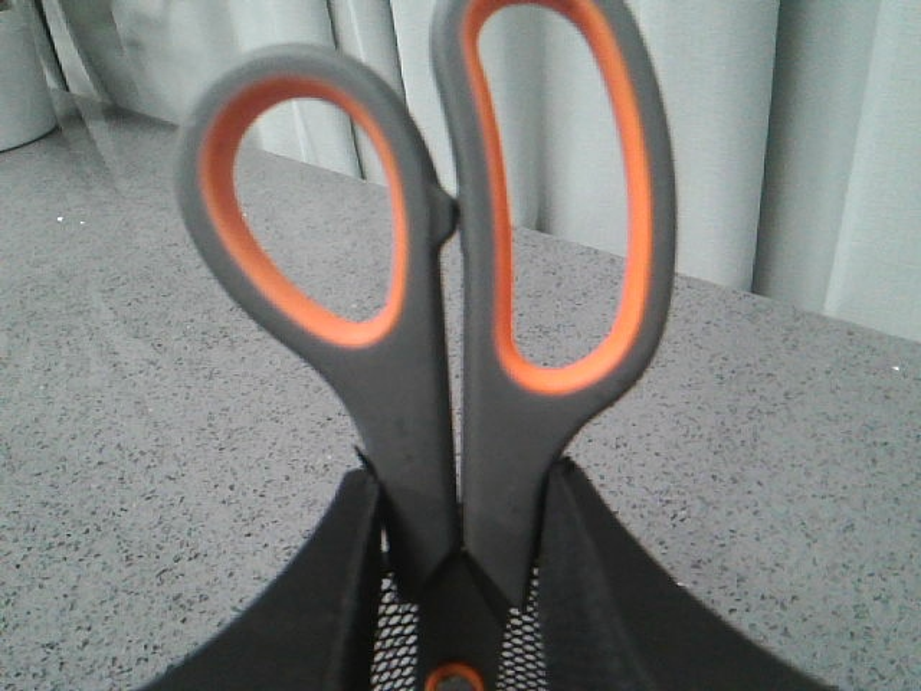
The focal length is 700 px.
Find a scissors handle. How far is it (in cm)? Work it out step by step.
Pixel: (525, 409)
Endpoints: (464, 303), (670, 290)
Apparent size = sqrt((670 - 464)**2 + (303 - 290)**2) = 206 px
Actual size ~ 3.4 cm
Depth = focal length * actual size / apparent size = 700 * 3.4 / 206 = 11.6 cm
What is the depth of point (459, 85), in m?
0.112
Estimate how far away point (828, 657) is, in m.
0.229
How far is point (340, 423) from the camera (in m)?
0.344
